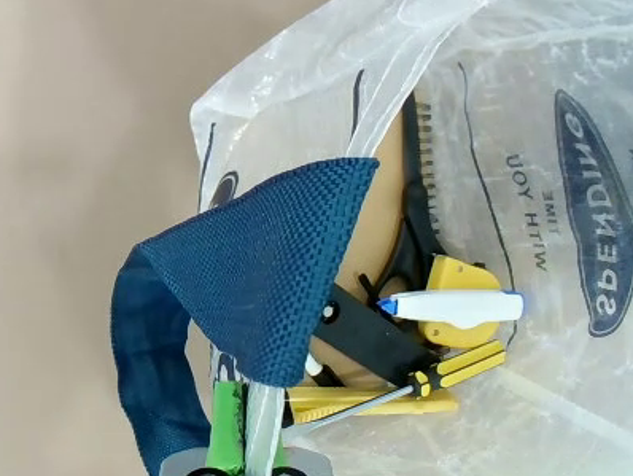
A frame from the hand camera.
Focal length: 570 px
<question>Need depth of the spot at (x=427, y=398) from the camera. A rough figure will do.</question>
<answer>Approx. 26 cm.</answer>
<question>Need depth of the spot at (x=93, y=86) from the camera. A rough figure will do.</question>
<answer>Approx. 35 cm.</answer>
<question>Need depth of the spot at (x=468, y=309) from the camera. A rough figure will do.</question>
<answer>Approx. 25 cm.</answer>
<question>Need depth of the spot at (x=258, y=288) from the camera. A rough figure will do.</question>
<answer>Approx. 11 cm.</answer>
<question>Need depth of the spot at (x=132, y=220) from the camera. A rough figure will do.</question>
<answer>Approx. 36 cm.</answer>
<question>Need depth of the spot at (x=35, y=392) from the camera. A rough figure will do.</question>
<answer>Approx. 34 cm.</answer>
